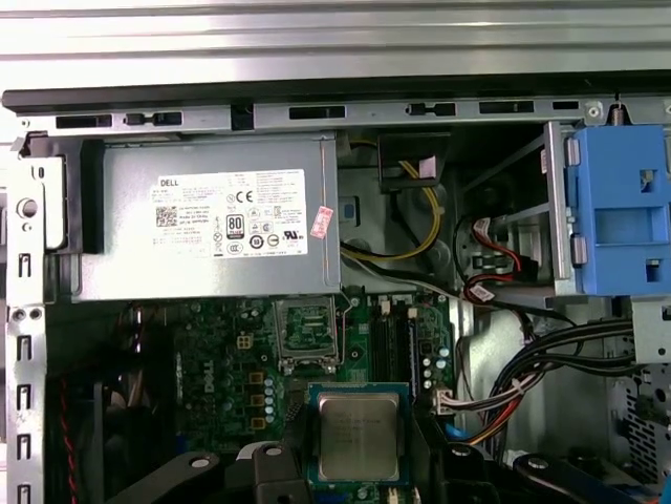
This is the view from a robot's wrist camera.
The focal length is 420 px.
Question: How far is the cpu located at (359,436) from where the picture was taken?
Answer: The camera is 6.0 in from the cpu located at (359,436).

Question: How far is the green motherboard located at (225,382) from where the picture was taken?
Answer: The camera is 13.2 in from the green motherboard located at (225,382).

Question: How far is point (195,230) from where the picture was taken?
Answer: The camera is 8.1 in from point (195,230).

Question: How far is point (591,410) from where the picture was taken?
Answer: The camera is 14.4 in from point (591,410).

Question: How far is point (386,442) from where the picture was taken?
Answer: The camera is 6.0 in from point (386,442).

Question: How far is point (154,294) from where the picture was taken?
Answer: The camera is 8.1 in from point (154,294).

